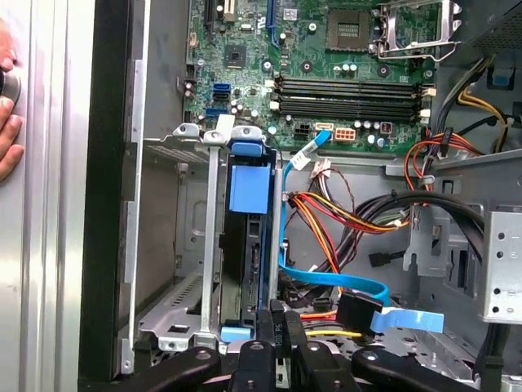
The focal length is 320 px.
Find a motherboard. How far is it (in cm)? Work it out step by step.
Position in the image: (294, 67)
Edge pixels: (187, 71), (433, 78)
Apparent span = sqrt((433 - 187)^2 + (78 - 71)^2) = 246 px
Real span ≈ 24.3 cm
Distance = focal length * real span / apparent span = 320 * 24.3 / 246 = 31.6 cm
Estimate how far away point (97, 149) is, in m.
0.169
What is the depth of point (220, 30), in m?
0.318
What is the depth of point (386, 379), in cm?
9.7
